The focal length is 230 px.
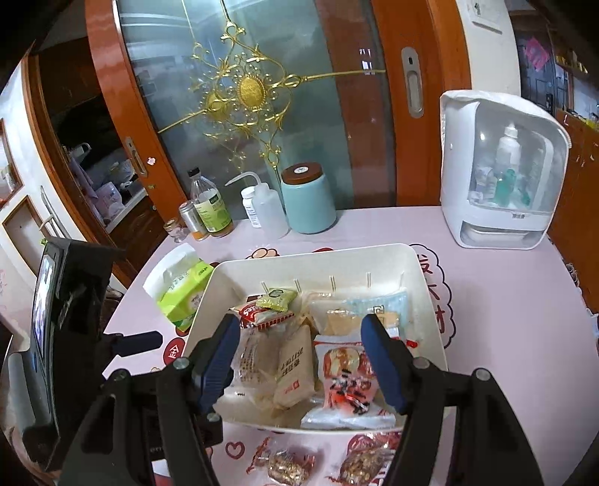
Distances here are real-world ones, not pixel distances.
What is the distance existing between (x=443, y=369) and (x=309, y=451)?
18.6 centimetres

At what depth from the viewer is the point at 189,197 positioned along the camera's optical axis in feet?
2.058

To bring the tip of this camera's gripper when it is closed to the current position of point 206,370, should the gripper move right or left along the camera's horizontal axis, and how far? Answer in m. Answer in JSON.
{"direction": "left", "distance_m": 0.036}

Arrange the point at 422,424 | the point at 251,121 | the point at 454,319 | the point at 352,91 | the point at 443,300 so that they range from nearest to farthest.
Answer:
the point at 422,424
the point at 454,319
the point at 443,300
the point at 352,91
the point at 251,121

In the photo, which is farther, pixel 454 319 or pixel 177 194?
pixel 177 194

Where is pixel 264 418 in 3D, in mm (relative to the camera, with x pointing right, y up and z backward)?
(-45, -205, -236)

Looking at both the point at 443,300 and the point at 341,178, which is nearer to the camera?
the point at 443,300

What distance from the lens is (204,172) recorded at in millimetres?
577

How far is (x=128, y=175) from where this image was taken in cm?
121.4

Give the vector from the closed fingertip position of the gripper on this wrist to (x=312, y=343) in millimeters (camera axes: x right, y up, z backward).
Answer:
(15, -73, -148)

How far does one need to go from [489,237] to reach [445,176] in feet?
0.492

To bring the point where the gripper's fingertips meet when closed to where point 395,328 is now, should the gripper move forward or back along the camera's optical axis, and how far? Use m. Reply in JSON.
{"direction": "forward", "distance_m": 0.106}

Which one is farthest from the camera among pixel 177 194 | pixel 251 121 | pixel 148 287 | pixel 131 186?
pixel 131 186

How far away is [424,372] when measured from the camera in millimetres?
69

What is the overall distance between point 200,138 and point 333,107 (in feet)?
1.133

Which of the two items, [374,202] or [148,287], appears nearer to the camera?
[148,287]

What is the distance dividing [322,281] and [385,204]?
0.321m

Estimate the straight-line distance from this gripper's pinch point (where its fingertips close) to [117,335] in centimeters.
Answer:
16.9

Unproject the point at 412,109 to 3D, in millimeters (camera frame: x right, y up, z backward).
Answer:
(234, 308, -360)

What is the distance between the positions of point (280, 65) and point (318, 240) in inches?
15.59

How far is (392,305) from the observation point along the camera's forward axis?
0.857ft

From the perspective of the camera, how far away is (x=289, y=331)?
318mm

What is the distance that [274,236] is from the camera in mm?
520

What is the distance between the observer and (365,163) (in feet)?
1.632

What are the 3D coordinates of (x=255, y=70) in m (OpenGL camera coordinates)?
(-0.095, 0.400, -0.361)

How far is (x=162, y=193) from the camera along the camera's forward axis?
62.5cm

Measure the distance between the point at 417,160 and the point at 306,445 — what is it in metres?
0.571
